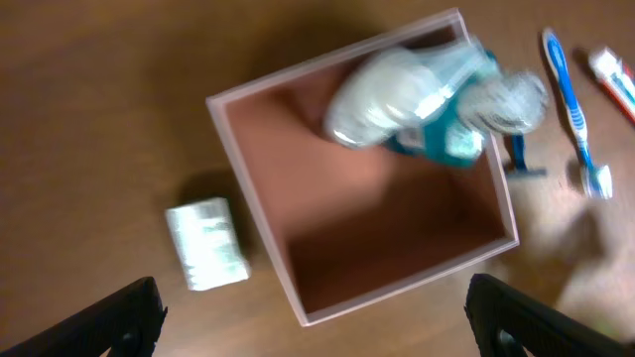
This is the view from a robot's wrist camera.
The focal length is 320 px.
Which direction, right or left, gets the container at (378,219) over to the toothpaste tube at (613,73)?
right

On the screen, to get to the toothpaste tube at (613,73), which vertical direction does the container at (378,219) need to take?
up

